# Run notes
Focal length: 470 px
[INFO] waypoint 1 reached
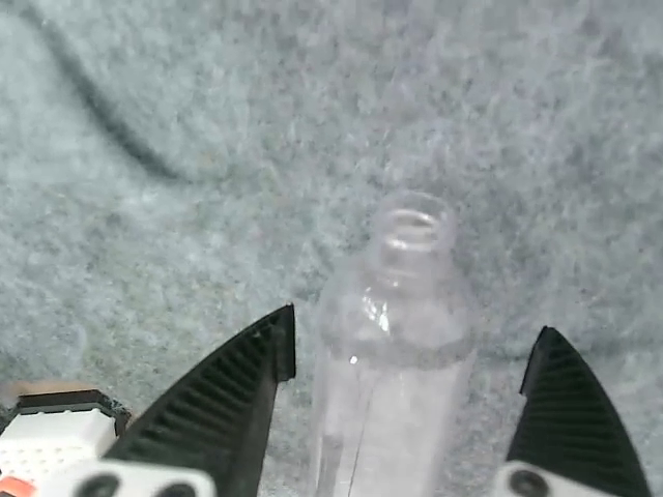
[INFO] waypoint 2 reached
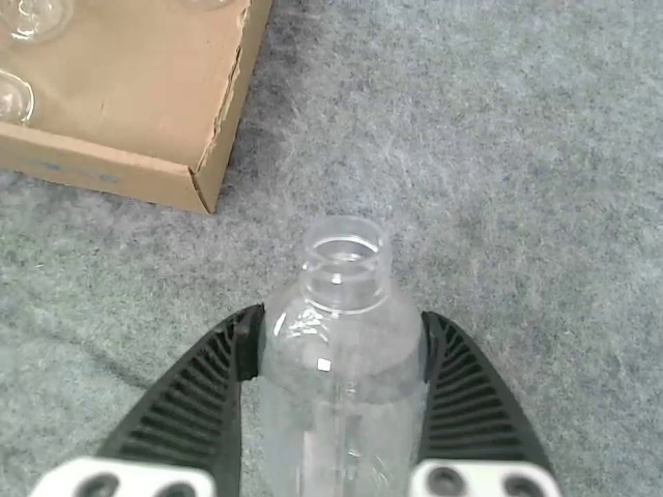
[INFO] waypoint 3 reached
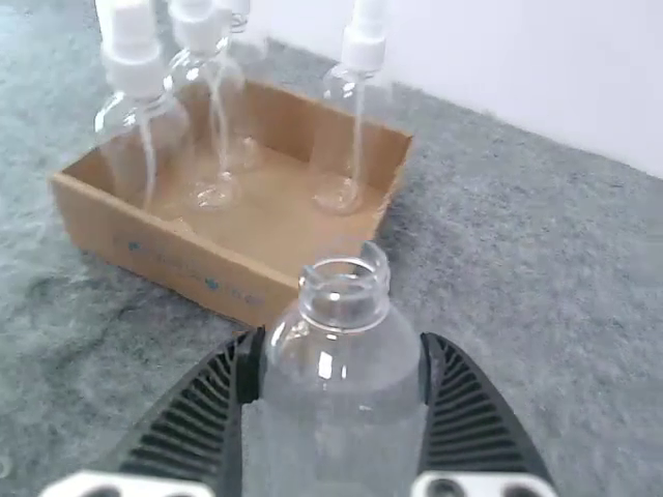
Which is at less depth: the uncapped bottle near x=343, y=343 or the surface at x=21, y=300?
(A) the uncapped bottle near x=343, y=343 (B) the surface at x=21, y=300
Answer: (A)
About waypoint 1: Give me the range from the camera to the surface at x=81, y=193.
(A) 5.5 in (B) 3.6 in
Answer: (A)
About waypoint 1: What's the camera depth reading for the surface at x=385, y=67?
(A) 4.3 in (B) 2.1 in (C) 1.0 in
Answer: (A)
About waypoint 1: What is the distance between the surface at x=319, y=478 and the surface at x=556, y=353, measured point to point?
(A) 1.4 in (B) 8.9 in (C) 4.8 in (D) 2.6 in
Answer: (C)
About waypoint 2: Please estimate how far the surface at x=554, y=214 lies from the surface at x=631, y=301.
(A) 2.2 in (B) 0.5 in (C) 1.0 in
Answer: (A)
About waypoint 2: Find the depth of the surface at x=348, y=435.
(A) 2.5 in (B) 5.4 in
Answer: (B)
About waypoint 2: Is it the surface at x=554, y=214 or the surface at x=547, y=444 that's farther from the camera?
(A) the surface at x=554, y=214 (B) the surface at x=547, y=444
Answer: (A)
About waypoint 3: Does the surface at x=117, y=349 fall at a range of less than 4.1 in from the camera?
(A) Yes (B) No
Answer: (B)
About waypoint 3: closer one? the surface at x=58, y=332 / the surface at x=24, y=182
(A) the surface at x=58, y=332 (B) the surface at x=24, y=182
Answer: (A)
